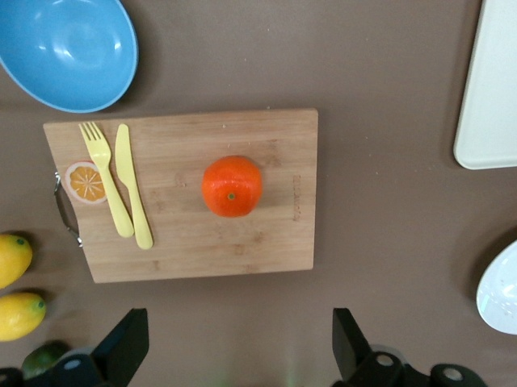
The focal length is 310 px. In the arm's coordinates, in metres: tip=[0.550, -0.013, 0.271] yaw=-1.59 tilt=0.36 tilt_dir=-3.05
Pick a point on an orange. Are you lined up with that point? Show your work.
Orange: at (232, 181)
Where the gripper would land: (242, 169)
Error right in the picture ≈ -0.012 m
Error up in the picture ≈ -0.009 m
Picture right, in the arm's axes = (cos(yaw), sin(yaw)) = (cos(-1.59), sin(-1.59)) = (-0.019, -1.000)
Picture up, in the arm's axes = (-sin(yaw), cos(yaw)) = (1.000, -0.019)
Move = error right × picture right + error up × picture up = -0.012 × (-0.019, -1.000) + (-0.009) × (1.000, -0.019) = (-0.009, 0.012) m
Target = tip + move = (0.550, -0.013) + (-0.009, 0.012) = (0.541, -0.001) m
Distance to move = √((-0.009)² + 0.012²) = 0.015 m
Lined up (within 0.02 m)? 0.015 < 0.02, so yes
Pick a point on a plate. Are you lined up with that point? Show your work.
Plate: at (69, 52)
Where the gripper would land: (242, 169)
Error right in the picture ≈ -0.183 m
Error up in the picture ≈ 0.128 m
Picture right, in the arm's axes = (cos(yaw), sin(yaw)) = (cos(-1.59), sin(-1.59)) = (-0.019, -1.000)
Picture up, in the arm's axes = (-sin(yaw), cos(yaw)) = (1.000, -0.019)
Move = error right × picture right + error up × picture up = -0.183 × (-0.019, -1.000) + 0.128 × (1.000, -0.019) = (0.131, 0.181) m
Target = tip + move = (0.550, -0.013) + (0.131, 0.181) = (0.681, 0.168) m
Distance to move = √(0.131² + 0.181²) = 0.223 m
Lined up (within 0.02 m)? 0.223 ≥ 0.02, so no
